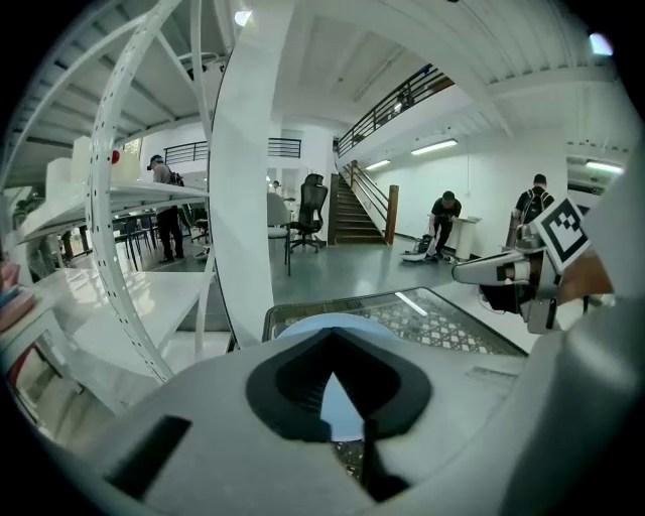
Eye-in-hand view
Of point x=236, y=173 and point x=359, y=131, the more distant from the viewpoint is point x=359, y=131.
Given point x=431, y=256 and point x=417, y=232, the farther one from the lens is point x=417, y=232.
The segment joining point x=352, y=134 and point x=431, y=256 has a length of 5.23 m.
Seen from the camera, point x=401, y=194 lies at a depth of 4.28 m.
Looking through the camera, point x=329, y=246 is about 2.78 m away.
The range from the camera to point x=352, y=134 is 4.77 m.
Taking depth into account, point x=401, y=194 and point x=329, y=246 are 3.22 m apart.
